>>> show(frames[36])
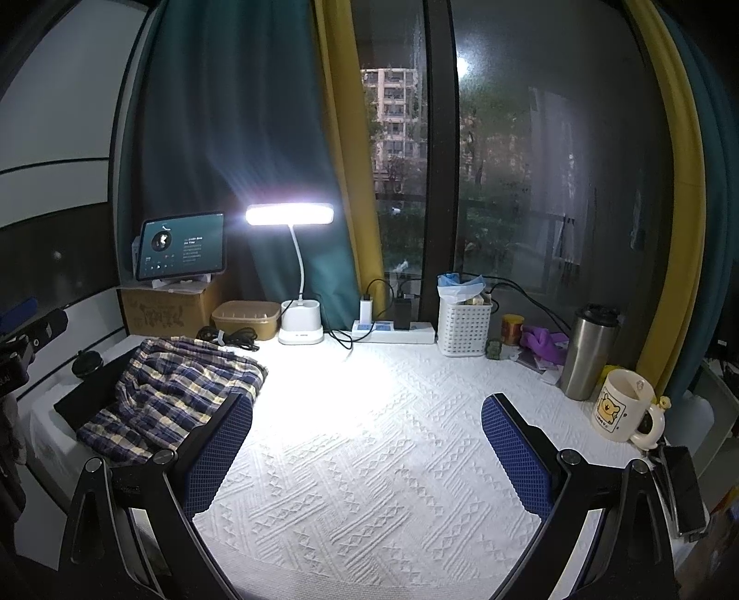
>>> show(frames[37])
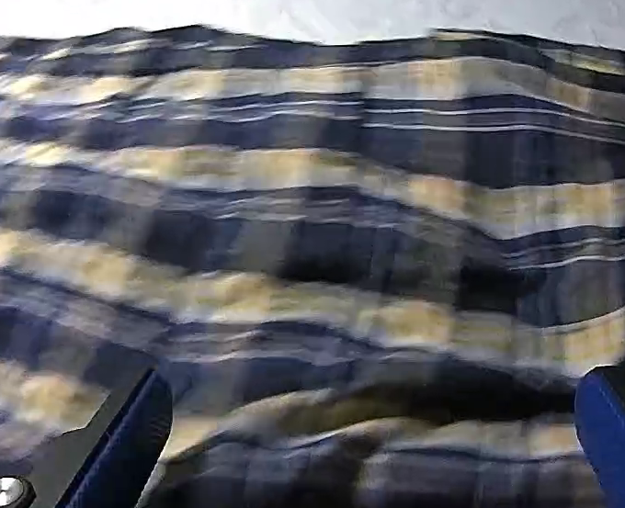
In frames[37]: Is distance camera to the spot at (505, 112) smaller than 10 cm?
No.

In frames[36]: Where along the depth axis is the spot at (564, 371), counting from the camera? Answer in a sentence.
The z-distance from the camera to the spot at (564, 371) is 41.8 cm.

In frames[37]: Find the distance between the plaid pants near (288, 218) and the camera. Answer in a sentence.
The distance between the lens and the plaid pants near (288, 218) is 15.7 cm.

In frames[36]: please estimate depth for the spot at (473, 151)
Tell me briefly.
The spot at (473, 151) sits 55.0 cm from the camera.

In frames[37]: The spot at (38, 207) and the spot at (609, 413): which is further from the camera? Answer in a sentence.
Comparing how far the spot at (38, 207) and the spot at (609, 413) are from the camera, the farther is the spot at (38, 207).

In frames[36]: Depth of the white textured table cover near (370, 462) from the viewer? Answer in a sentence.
The z-distance from the camera to the white textured table cover near (370, 462) is 31.7 cm.

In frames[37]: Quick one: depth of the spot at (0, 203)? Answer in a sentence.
The spot at (0, 203) lies at roughly 17.8 cm from the camera.

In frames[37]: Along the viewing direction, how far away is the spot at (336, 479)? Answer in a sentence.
From the look of it, the spot at (336, 479) is 10.6 cm from the camera.

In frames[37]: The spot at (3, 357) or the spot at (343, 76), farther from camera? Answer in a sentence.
For the spot at (3, 357) versus the spot at (343, 76), the deeper object is the spot at (343, 76).

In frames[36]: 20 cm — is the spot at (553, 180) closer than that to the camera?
No.

